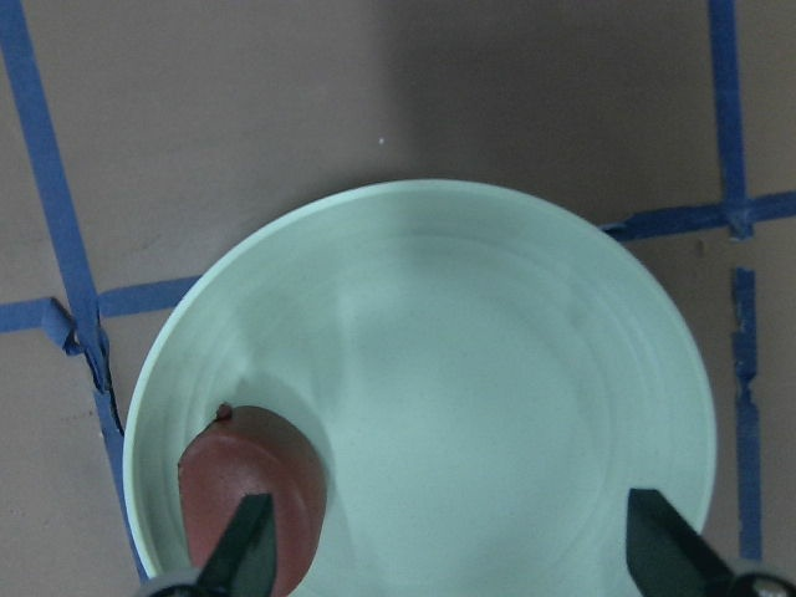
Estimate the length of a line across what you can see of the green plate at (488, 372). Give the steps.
Physical size ≈ 18.9 cm
Edge pixels: (136, 388), (708, 388)
Size in the image = 708 - 136 = 572 px
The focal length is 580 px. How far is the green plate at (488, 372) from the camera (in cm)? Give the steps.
Distance from the camera = focal length * physical size / size in the image = 580 * 18.9 / 572 = 19.2 cm
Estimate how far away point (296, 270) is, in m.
0.19
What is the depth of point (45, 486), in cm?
20.4
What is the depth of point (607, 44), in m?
0.20
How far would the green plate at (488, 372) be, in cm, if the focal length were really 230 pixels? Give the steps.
Distance from the camera = focal length * physical size / size in the image = 230 * 18.9 / 572 = 7.6 cm
